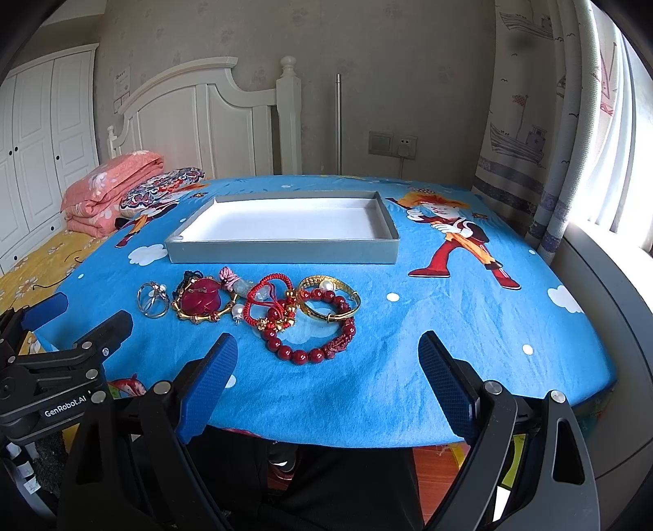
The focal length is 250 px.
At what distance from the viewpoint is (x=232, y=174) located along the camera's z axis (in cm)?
101.8

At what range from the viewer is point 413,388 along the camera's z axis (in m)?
0.16

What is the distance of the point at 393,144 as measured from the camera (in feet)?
2.66

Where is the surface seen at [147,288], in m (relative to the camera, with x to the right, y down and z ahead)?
(-0.220, 0.023, 0.250)

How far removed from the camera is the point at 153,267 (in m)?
0.29

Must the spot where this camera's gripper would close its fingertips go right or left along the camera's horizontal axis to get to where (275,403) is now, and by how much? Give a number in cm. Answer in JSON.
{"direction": "left", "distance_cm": 3.7}

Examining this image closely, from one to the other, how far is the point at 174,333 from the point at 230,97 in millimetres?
1030

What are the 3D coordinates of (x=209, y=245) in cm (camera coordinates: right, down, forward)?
(-14.1, -2.9, 27.4)

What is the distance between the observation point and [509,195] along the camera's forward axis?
0.47m

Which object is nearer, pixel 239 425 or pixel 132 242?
pixel 239 425

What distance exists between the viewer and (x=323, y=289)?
0.789 feet

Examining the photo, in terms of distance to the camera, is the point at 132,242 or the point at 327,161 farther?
the point at 327,161

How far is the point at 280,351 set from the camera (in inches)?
7.16

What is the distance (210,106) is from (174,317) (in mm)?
1070

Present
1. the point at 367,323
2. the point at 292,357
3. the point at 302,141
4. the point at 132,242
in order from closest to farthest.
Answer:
the point at 292,357, the point at 367,323, the point at 132,242, the point at 302,141

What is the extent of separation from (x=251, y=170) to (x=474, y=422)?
110.2cm

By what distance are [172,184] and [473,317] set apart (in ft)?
3.00

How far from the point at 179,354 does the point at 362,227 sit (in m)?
0.28

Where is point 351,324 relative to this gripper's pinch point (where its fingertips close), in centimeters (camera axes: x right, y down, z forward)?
(1.7, 0.7, 7.0)

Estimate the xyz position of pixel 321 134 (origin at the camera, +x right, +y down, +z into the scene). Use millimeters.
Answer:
(-25, -515, 864)

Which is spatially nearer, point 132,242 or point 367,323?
point 367,323

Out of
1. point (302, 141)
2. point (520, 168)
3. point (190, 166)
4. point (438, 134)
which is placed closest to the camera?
point (520, 168)

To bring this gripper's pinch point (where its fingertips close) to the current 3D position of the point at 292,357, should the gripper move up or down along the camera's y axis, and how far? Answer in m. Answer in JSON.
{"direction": "down", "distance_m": 0.029}

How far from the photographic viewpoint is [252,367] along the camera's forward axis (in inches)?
6.94

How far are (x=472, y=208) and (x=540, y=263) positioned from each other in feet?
0.69

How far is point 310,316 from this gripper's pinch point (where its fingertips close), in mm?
76

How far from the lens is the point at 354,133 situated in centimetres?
82.8
